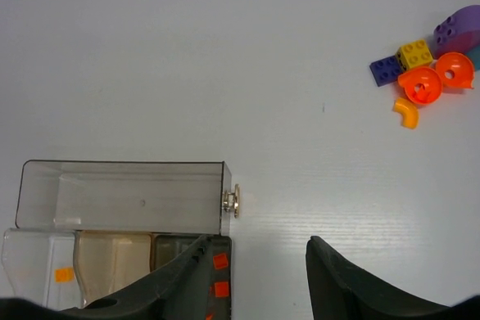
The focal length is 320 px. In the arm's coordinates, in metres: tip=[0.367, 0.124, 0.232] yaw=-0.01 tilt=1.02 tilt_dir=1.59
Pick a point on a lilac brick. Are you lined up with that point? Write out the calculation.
Lilac brick: pixel (461, 33)
Going straight down, the gripper lands at: (268, 247)
Error right in the picture ~ 0.226 m
Error up in the picture ~ 0.241 m
Picture right, in the arm's axes = (cos(yaw), sin(yaw)) = (cos(-0.01), sin(-0.01)) = (1.000, -0.010)
Picture up, in the arm's axes = (-sin(yaw), cos(yaw)) = (0.010, 1.000)
Move = error right * picture right + error up * picture up = 0.226 * (1.000, -0.010) + 0.241 * (0.010, 1.000) = (0.228, 0.239) m
Target = tip + move = (0.367, 0.124) + (0.228, 0.239) = (0.595, 0.363) m
Distance to move = sqrt(0.228**2 + 0.239**2) = 0.330 m
Lined up (within 0.02 m)? 0.330 >= 0.02, so no
